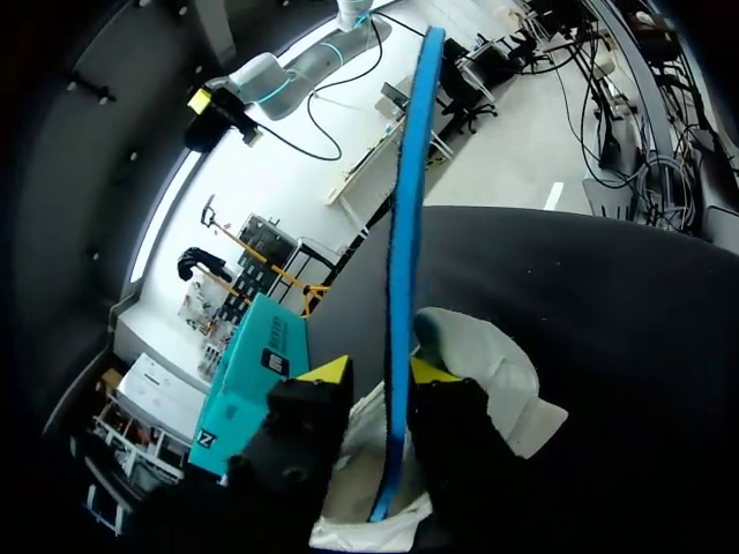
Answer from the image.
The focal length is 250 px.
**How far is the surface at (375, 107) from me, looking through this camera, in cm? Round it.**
278

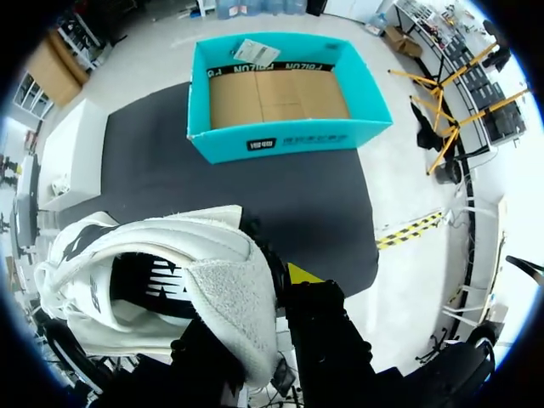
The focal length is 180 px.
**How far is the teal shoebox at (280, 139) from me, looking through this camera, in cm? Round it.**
34

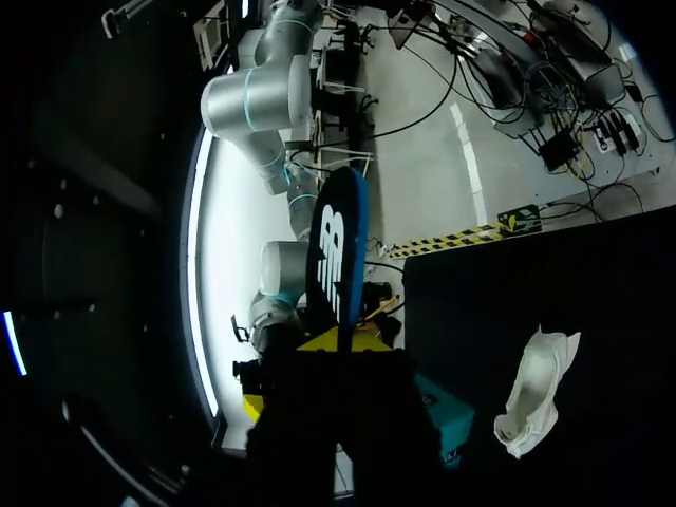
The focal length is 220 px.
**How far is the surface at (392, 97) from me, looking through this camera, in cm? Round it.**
224

